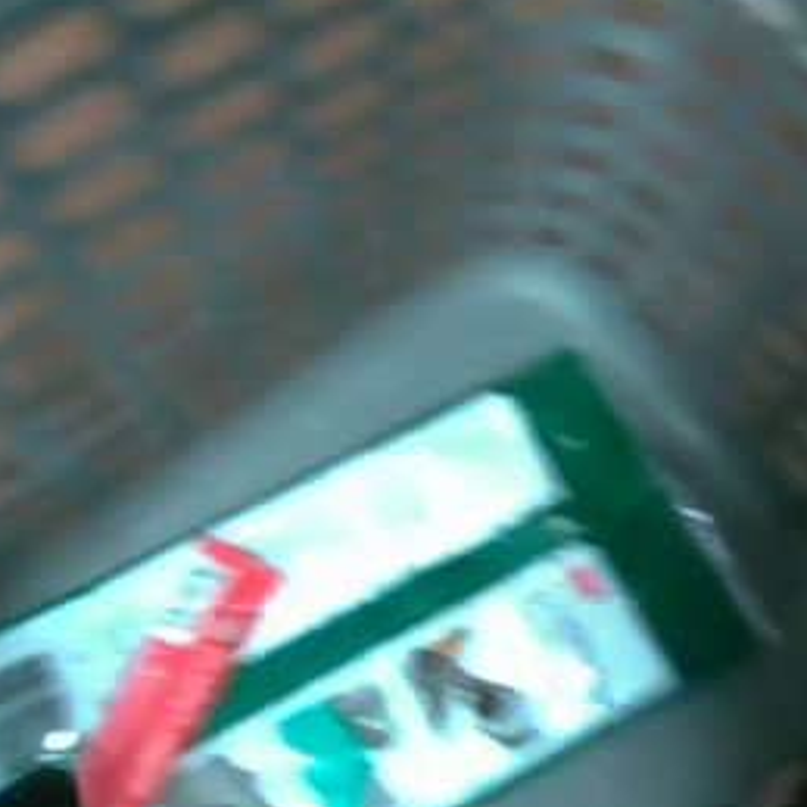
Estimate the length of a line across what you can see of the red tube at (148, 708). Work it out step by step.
Real span: about 3.3 cm
Endpoints: (114, 689), (195, 736)
Apparent span = sqrt((195 - 114)^2 + (736 - 689)^2) = 94 px
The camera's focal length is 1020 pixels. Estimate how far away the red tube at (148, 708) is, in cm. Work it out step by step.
Depth = focal length * real span / apparent span = 1020 * 3.3 / 94 = 35.8 cm
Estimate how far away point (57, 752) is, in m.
0.349
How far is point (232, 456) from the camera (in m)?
0.390
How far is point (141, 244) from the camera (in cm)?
27.9
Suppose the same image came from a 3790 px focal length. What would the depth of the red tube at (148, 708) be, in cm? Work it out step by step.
Depth = focal length * real span / apparent span = 3790 * 3.3 / 94 = 133.1 cm
